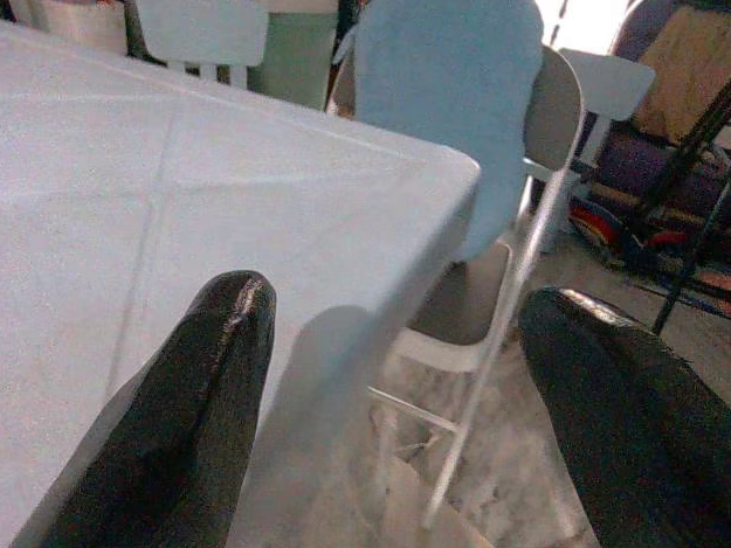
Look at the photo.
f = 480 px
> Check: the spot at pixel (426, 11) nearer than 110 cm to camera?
yes
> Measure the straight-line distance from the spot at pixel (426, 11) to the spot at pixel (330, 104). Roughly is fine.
I get 22 cm.
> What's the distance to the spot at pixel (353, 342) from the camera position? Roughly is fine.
13 cm, roughly.
